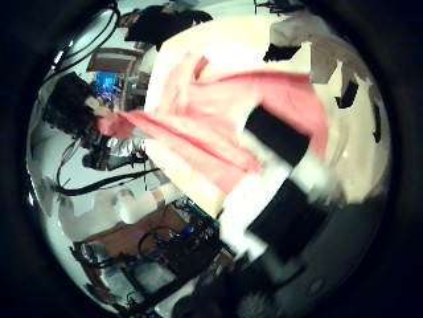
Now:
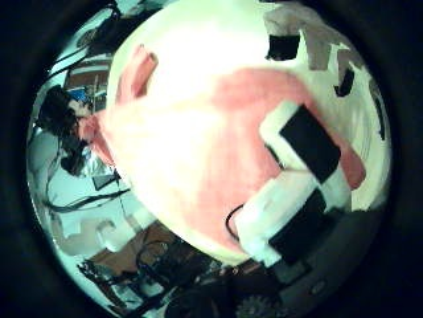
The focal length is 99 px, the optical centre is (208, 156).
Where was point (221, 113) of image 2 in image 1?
[280, 98]
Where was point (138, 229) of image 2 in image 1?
[160, 203]
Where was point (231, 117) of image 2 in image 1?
[285, 100]
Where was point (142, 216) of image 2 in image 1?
[166, 189]
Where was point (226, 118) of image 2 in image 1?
[283, 101]
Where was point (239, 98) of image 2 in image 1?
[289, 93]
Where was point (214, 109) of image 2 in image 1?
[276, 95]
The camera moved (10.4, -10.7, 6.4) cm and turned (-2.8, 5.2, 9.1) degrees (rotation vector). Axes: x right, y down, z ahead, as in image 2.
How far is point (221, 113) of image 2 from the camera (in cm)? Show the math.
In image 1: (280, 98)
Lens distortion: too large to triangulate
Depth by eye ≈ 10.7 cm
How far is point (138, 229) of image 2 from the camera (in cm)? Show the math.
In image 1: (160, 203)
Lens distortion: too large to triangulate
Depth by eye ≈ 31.7 cm
